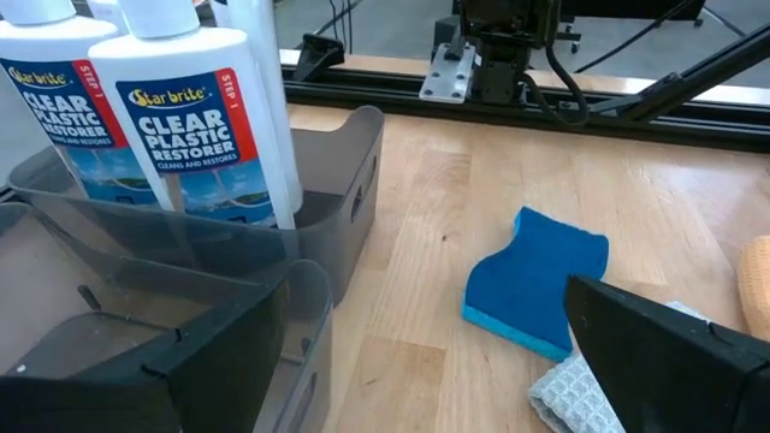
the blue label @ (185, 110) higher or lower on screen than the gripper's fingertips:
higher
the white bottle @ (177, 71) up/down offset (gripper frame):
up: 2.3 in
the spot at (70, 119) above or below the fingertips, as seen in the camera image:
above
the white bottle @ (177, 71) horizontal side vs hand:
left
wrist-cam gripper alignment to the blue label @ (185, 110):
left: 4.0 in and up: 1.7 in
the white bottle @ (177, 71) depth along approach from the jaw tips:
3.1 in
